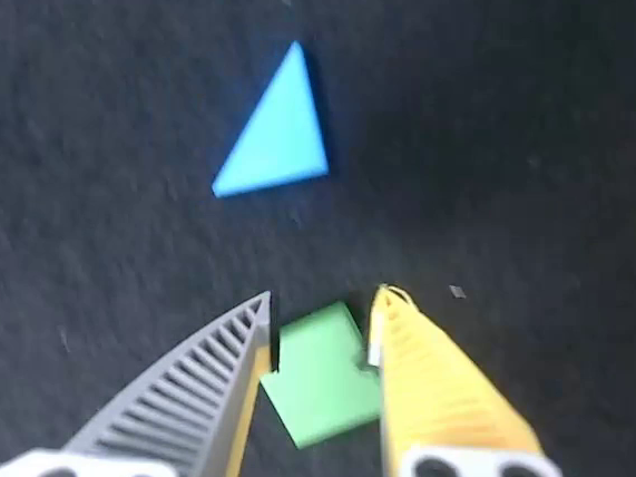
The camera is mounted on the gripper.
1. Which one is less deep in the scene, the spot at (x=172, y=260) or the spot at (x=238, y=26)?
spot at (x=238, y=26)
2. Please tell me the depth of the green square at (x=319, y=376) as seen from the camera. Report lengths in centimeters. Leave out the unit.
15.7
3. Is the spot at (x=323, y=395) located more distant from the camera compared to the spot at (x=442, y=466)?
yes
